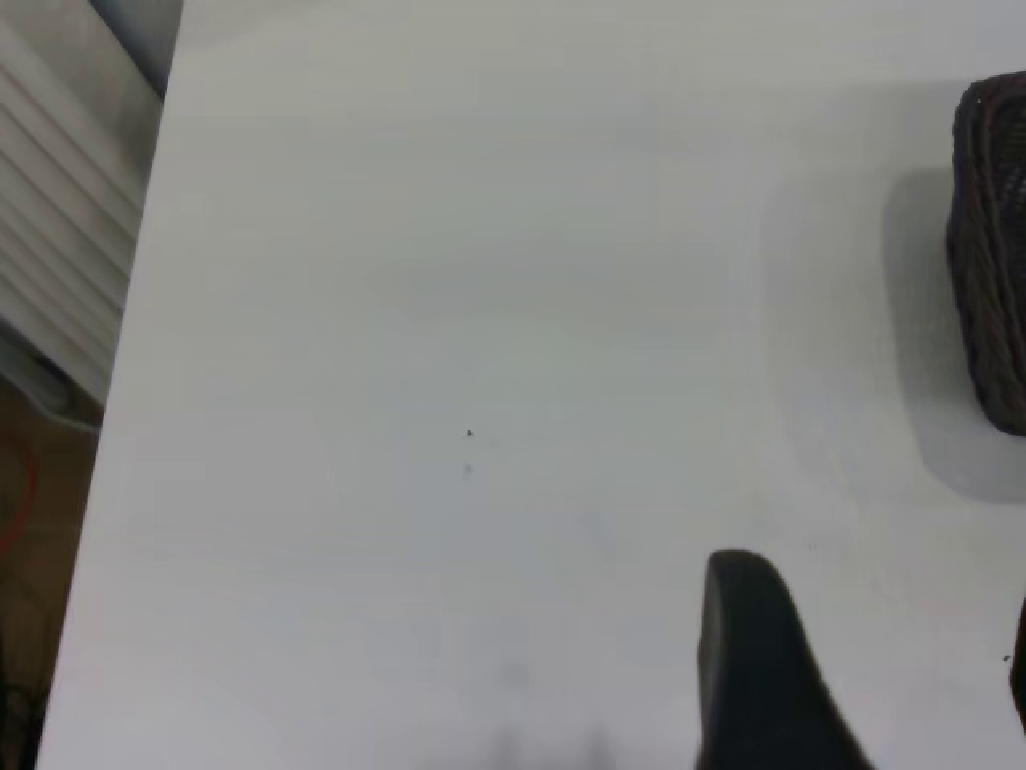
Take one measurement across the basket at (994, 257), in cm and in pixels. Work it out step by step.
Real span ≈ 17.1 cm
Edge pixels: (985, 79), (985, 414)
Span in the image = 414 − 79 = 335 px
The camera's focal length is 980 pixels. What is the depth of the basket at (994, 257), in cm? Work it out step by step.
Distance from the camera = focal length × real span ÷ span in the image = 980 × 17.1 ÷ 335 = 50.0 cm
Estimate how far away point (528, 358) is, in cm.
56.5
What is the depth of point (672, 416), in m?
0.55
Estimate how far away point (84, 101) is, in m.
0.73
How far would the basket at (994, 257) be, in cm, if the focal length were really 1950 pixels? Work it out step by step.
Distance from the camera = focal length × real span ÷ span in the image = 1950 × 17.1 ÷ 335 = 99.5 cm
